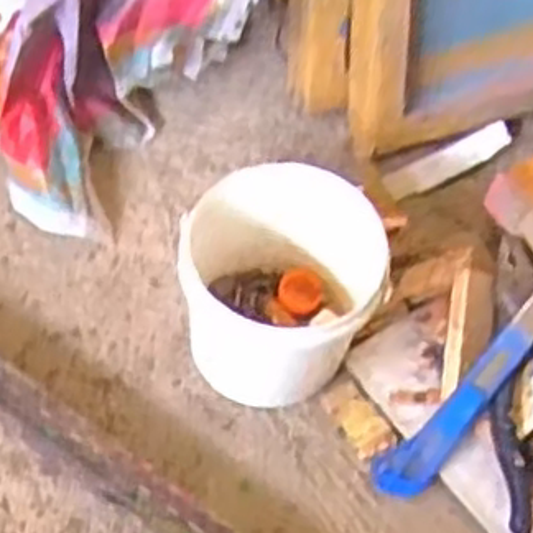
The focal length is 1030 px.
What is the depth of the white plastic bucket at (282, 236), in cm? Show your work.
Edge pixels: (282, 162), (282, 407)
Actual size ≈ 16.2 cm
Size in the image = 407 − 162 = 245 px
Distance = focal length × actual size / size in the image = 1030 × 16.2 / 245 = 68.1 cm
